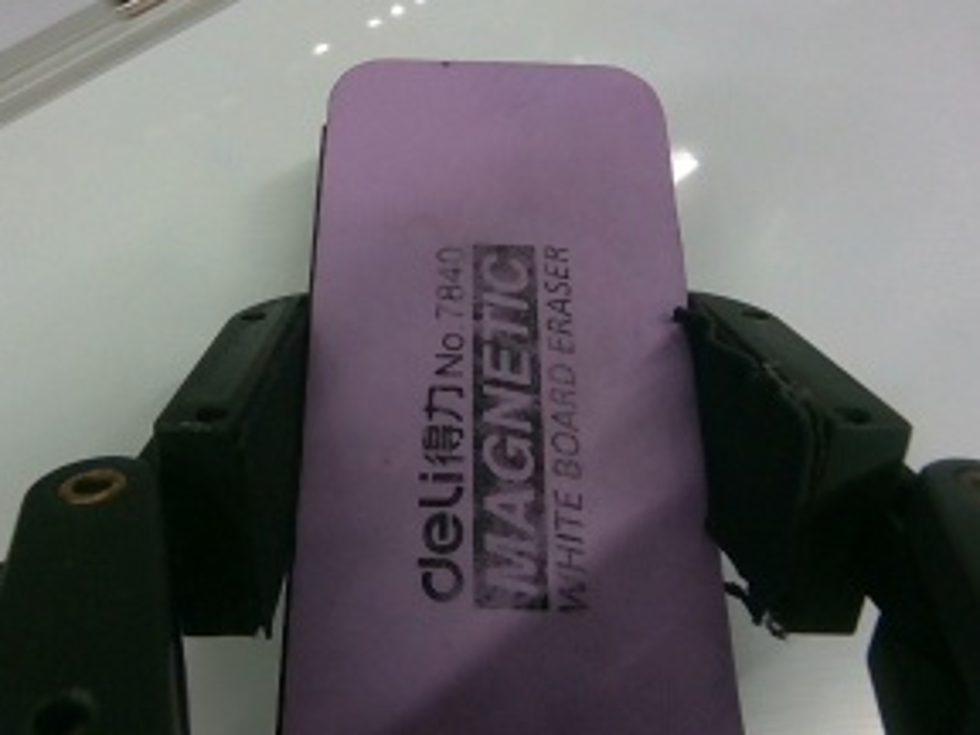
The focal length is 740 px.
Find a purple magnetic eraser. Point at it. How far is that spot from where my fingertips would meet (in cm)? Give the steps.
Where the fingertips would meet: pixel (488, 376), depth ≈ 11.4 cm
Purple magnetic eraser: pixel (508, 603), depth ≈ 7.6 cm
Forward = object depth - fingertip depth = 7.6 - 11.4 = -3.8 cm
Right of the fingertips ≈ -0.1 cm
Down from the fingertips ≈ 2.1 cm
Distance = sqrt(forward^2 + right^2 + down^2) = sqrt((-3.8)^2 + (-0.1)^2 + 2.1^2) = 4.3 cm
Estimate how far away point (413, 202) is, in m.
0.094
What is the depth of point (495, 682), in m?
0.074
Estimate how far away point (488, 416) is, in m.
0.083
